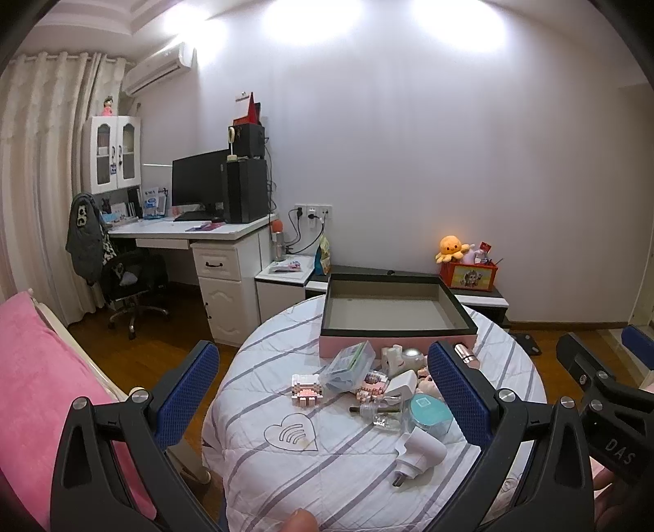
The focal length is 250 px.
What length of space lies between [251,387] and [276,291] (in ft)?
3.57

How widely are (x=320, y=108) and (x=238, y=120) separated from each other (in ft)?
1.68

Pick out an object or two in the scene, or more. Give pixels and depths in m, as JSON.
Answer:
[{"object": "pink-and-white brick model", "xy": [307, 388], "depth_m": 0.324}]

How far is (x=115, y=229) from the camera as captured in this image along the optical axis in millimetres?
1490

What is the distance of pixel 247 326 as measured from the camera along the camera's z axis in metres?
1.39

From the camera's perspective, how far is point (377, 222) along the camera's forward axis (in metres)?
1.53

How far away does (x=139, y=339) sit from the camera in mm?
1415

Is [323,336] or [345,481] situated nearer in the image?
[345,481]

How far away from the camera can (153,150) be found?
1.72 metres

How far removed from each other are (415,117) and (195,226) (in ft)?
4.84

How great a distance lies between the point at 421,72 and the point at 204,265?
174.0cm

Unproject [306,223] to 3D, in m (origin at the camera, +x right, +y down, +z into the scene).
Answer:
(-0.093, -0.297, 1.621)

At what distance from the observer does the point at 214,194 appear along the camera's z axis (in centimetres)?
153.7

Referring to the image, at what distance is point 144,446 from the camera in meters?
0.04

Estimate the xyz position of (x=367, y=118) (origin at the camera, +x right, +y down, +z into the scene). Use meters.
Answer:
(0.279, -0.908, 1.306)

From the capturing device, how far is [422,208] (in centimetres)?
142.5

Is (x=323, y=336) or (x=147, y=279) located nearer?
(x=323, y=336)

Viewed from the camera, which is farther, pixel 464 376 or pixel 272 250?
pixel 272 250
